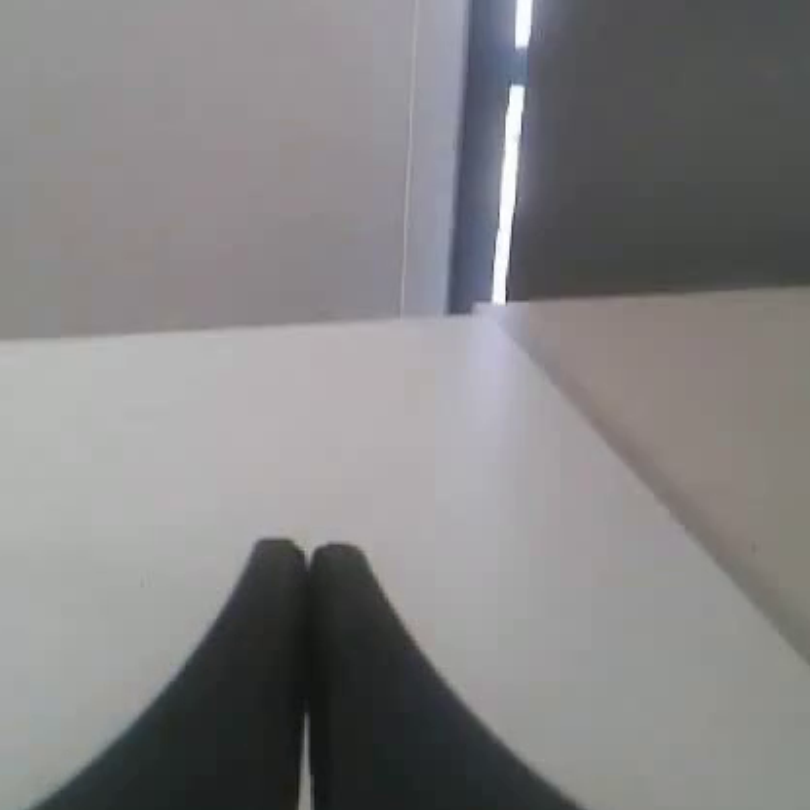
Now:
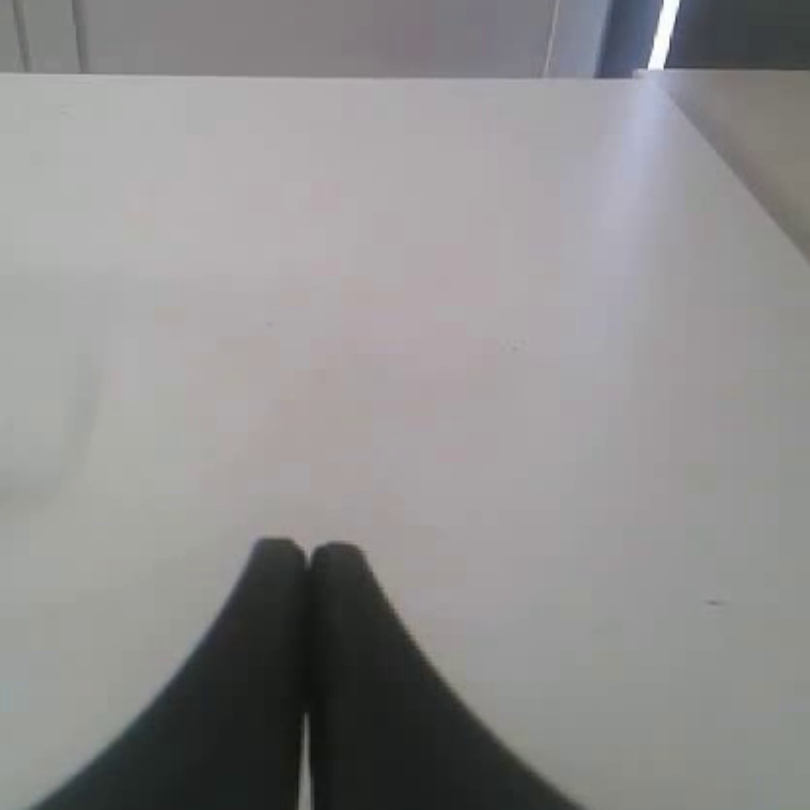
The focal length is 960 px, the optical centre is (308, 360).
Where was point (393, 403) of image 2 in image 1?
hidden
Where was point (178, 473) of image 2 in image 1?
[49, 763]
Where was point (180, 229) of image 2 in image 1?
[53, 494]
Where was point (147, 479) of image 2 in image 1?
[16, 773]
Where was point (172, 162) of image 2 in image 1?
[46, 426]
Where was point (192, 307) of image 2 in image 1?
[65, 576]
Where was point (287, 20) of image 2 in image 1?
[160, 274]
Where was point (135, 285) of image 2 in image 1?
[7, 558]
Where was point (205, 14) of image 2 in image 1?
[81, 273]
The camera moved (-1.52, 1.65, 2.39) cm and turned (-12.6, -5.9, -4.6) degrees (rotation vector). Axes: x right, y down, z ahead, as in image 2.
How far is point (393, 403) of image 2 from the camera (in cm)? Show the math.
Match in image 1: hidden, so can't triangulate
Depth ≈ 38.4 cm
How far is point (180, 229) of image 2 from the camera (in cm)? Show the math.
Match in image 1: (53, 494)
Lens distortion: small
Without the rotation = (53, 494) rotated by (12.6, 5.9, 4.6) degrees = (156, 265)
Disparity in y = 265 - 229 = 36 px
Pixels from centre = 265 - 360 = -95 px
Depth = (focal length · move down - pixels from centre · move ahead) / disparity = (960 · 1.65 - (-95) · 2.39) / 36 = (1584 - (-227.05)) / 36 = 1811.05 / 36 = 50.3 cm
